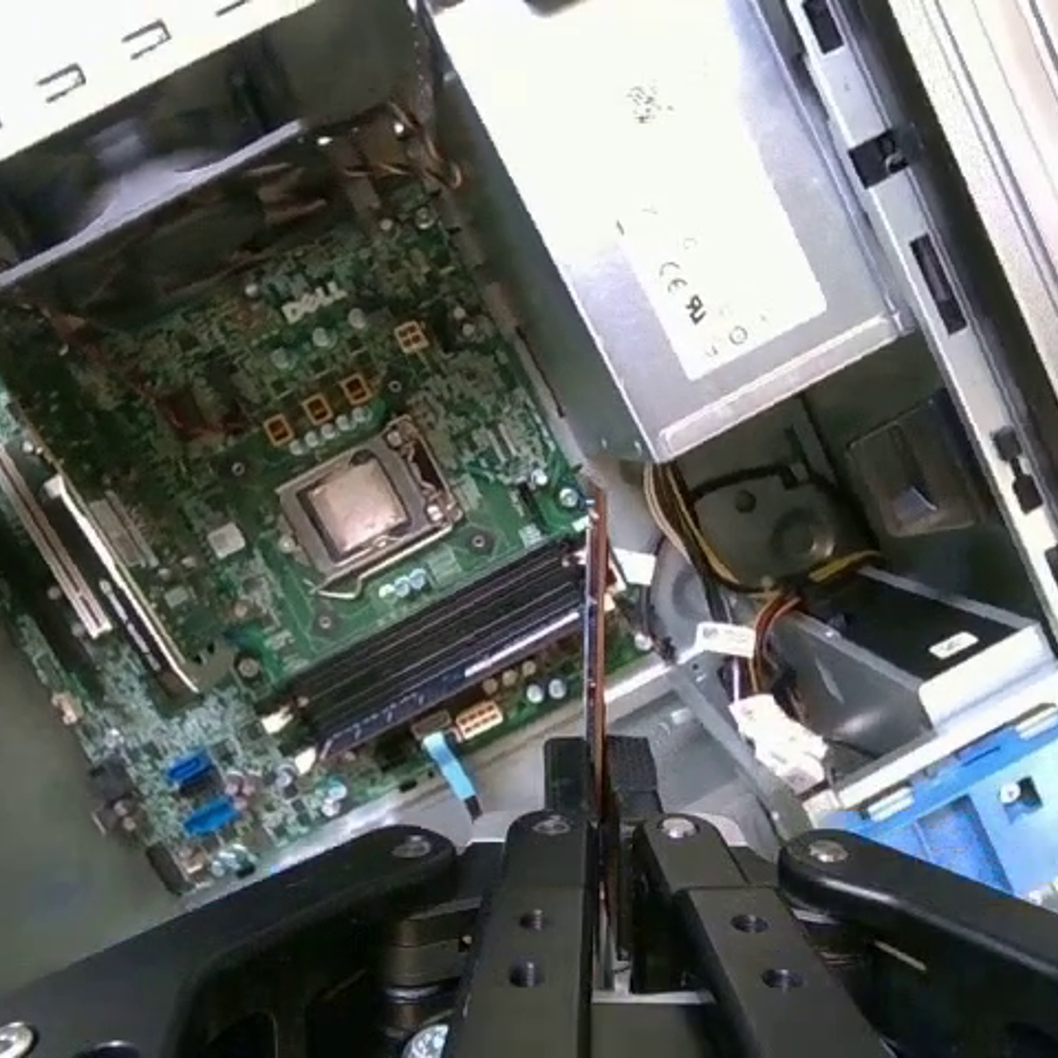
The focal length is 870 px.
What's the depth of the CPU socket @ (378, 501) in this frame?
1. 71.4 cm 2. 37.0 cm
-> 2. 37.0 cm
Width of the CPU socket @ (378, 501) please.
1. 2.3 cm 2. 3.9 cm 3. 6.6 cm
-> 3. 6.6 cm
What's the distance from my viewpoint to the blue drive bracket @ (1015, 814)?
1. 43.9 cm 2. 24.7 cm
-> 2. 24.7 cm
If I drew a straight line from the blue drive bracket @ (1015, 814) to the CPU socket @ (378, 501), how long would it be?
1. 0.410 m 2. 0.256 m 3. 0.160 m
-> 2. 0.256 m
